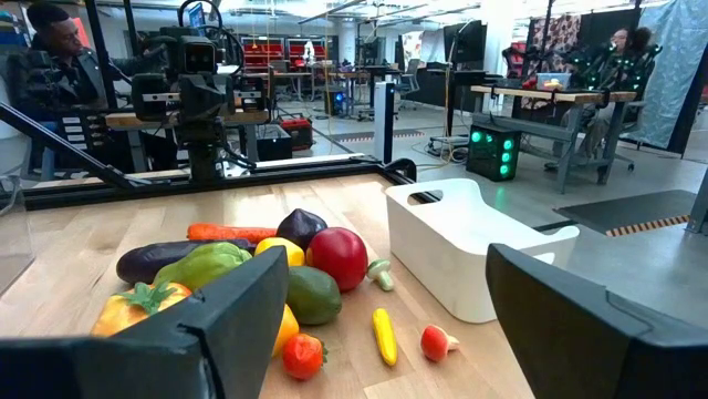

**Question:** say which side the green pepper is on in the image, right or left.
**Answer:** Left

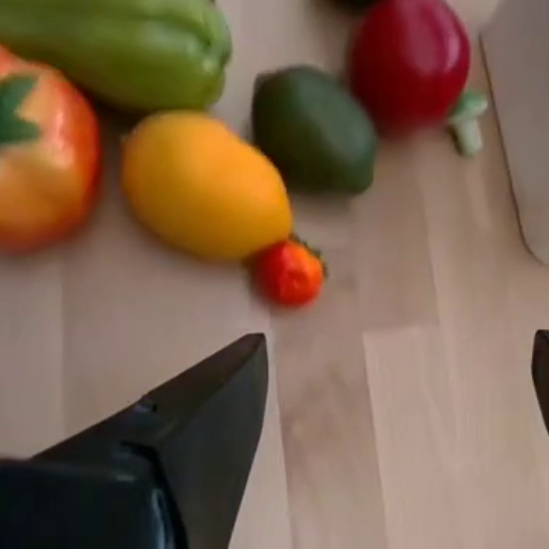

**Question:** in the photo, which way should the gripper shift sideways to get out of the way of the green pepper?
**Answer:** Right

